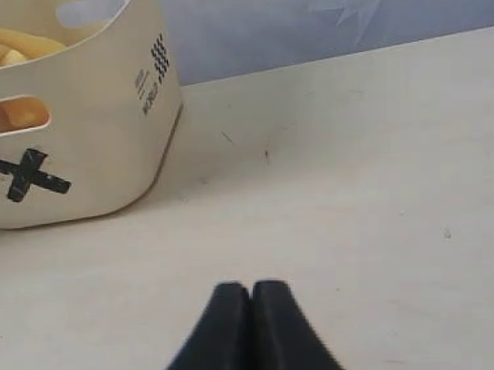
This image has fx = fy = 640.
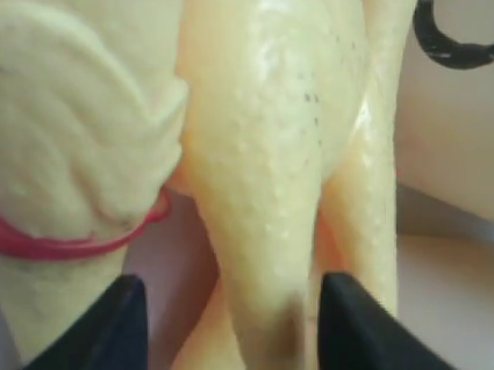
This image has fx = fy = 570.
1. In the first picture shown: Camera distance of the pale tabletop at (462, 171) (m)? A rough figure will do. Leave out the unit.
0.46
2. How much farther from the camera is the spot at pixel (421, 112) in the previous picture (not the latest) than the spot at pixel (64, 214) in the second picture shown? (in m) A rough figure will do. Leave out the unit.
0.42
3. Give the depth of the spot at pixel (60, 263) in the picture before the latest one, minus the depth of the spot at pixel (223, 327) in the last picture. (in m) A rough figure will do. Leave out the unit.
0.30
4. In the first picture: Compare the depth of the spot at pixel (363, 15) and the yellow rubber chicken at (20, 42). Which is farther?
spot at pixel (363, 15)
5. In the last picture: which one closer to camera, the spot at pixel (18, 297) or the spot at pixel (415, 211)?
spot at pixel (18, 297)
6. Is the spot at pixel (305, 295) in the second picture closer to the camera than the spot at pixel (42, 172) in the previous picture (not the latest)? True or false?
True
